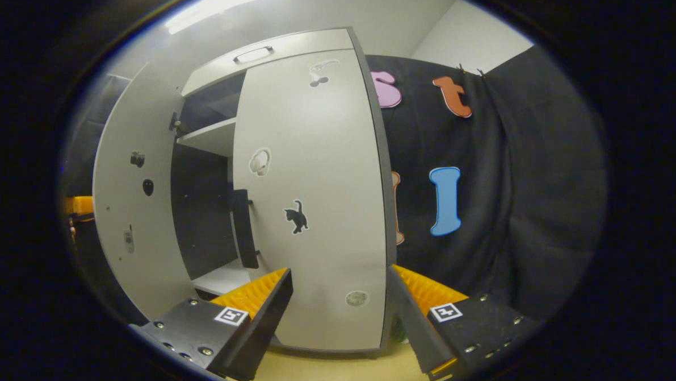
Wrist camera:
pixel of the sticker-decorated grey cabinet: (313, 184)
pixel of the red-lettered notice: not visible
